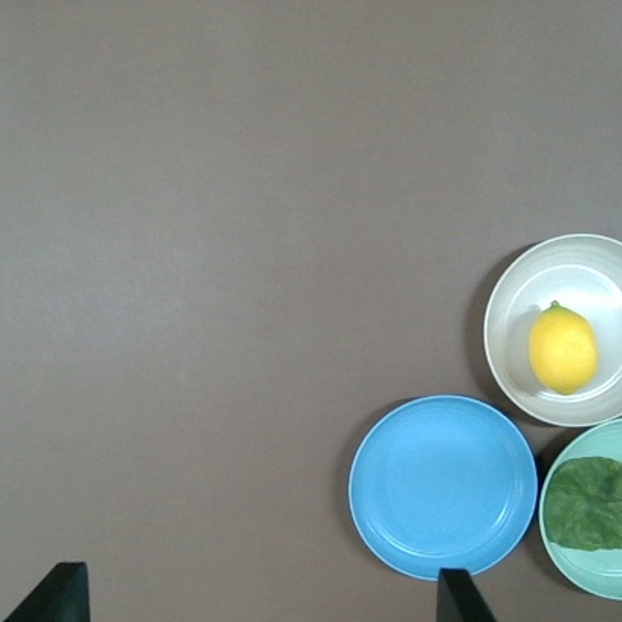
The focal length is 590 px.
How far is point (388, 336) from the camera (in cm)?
62.9
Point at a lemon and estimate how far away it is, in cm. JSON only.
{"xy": [563, 350], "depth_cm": 56.9}
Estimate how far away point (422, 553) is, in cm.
63.6
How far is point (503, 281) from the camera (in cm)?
60.4
